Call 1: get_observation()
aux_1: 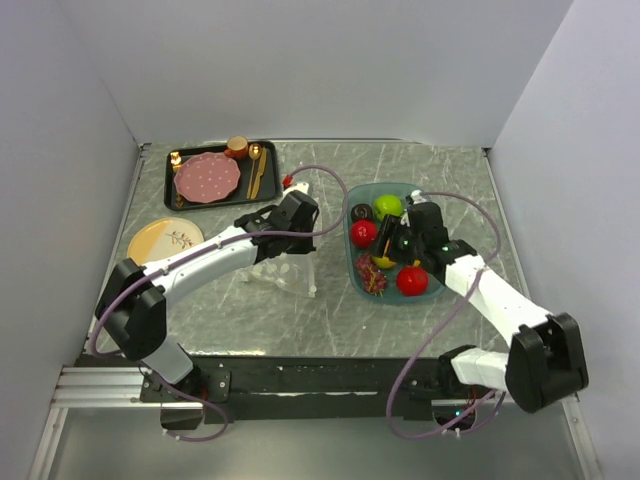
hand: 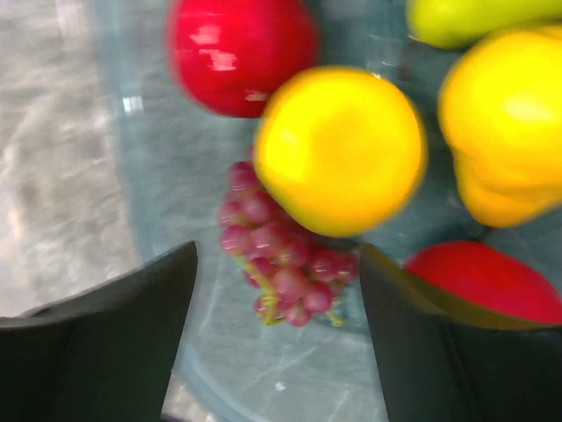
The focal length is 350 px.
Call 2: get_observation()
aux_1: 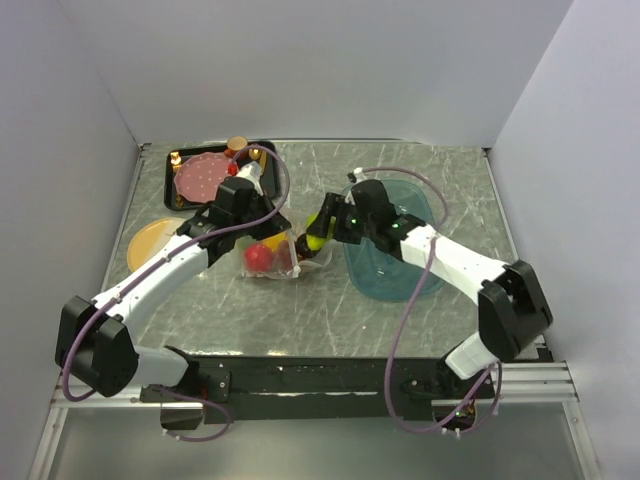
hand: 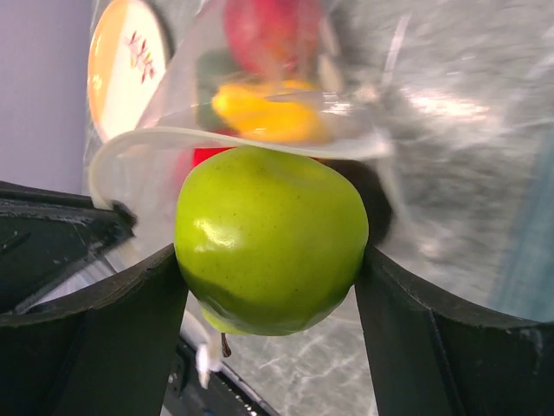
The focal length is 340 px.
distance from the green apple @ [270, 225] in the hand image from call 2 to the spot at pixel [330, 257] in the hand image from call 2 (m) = 0.02
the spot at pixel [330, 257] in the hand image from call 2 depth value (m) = 0.11
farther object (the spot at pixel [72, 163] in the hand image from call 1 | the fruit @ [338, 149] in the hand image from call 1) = spot at pixel [72, 163] in the hand image from call 1
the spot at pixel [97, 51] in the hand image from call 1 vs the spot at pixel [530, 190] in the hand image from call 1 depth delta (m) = 0.13
